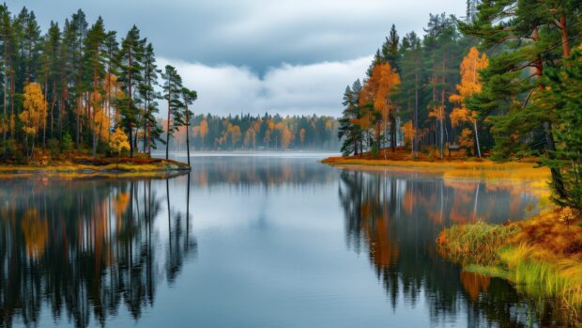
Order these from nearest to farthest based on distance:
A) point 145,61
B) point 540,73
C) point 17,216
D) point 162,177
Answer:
point 540,73 → point 17,216 → point 162,177 → point 145,61

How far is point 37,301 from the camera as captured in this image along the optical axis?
12117 mm

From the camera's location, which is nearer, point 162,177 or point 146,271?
point 146,271

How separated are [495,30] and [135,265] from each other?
1724 cm

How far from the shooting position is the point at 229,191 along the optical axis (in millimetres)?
44500

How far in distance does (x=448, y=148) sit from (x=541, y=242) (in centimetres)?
6046

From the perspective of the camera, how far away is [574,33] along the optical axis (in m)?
18.5

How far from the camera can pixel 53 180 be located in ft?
168

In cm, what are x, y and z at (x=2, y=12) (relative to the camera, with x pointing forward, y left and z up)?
(7225, 4532, 2373)

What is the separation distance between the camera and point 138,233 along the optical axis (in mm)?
21828

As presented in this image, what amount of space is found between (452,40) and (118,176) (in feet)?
191

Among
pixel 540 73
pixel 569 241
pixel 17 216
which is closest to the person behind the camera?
pixel 569 241

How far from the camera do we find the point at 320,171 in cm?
7431

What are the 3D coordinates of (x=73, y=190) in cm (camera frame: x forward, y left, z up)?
(4078, 1926, -233)

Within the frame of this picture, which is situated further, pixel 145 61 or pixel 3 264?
pixel 145 61

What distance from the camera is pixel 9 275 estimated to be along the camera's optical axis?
14492mm

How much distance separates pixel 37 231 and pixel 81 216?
457cm

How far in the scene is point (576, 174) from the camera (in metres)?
13.1

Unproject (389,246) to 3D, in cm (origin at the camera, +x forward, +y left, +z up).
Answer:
(1903, -406, -342)

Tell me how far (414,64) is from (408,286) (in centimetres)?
6655

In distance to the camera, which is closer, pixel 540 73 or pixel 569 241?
pixel 569 241

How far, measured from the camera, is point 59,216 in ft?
86.7

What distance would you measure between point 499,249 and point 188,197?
26134 mm
